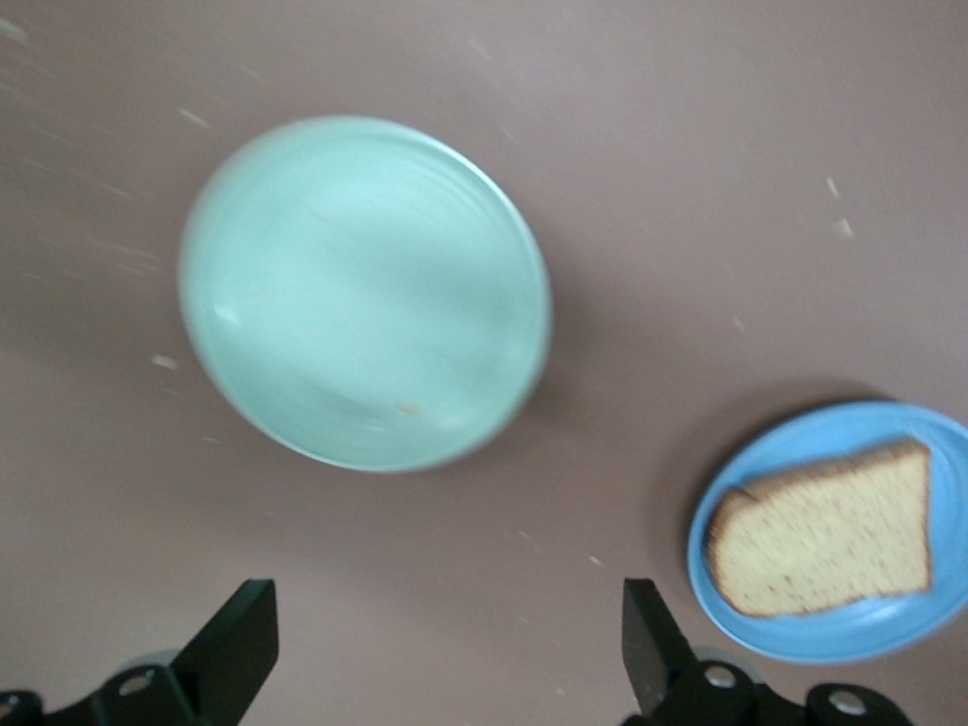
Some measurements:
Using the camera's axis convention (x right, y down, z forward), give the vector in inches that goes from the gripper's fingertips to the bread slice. (8.6, 1.8, 8.2)
